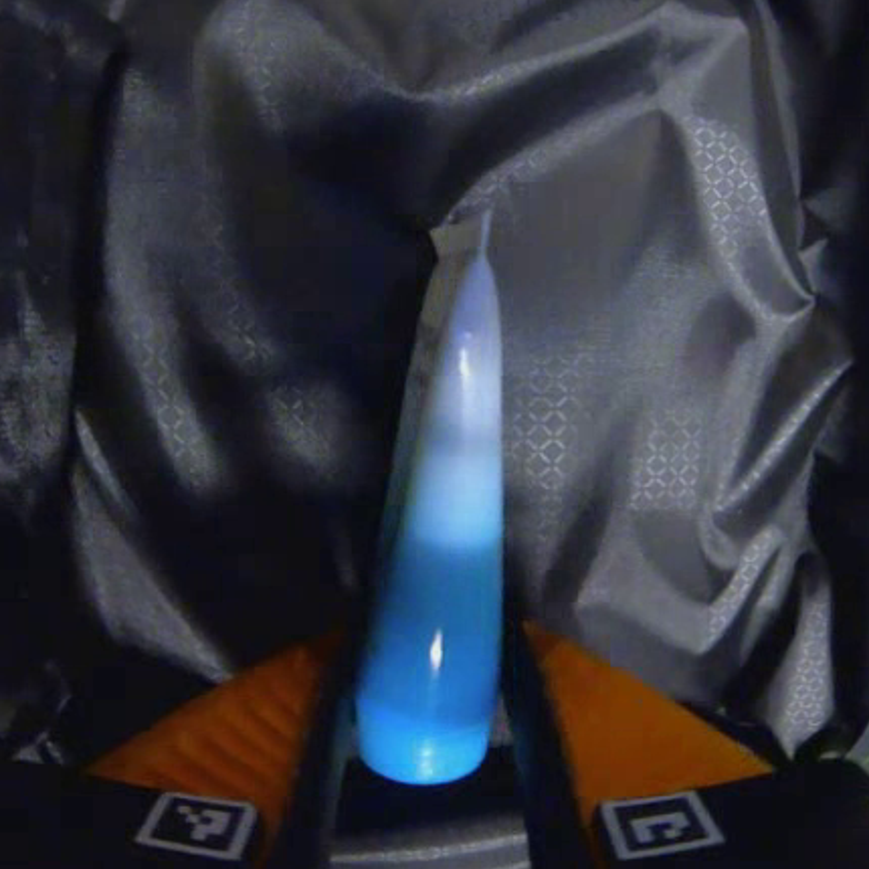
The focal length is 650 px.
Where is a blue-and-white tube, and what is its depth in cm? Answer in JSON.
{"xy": [449, 524], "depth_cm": 10.6}
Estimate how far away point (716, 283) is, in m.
0.150
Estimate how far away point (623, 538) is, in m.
0.149
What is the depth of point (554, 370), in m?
0.138
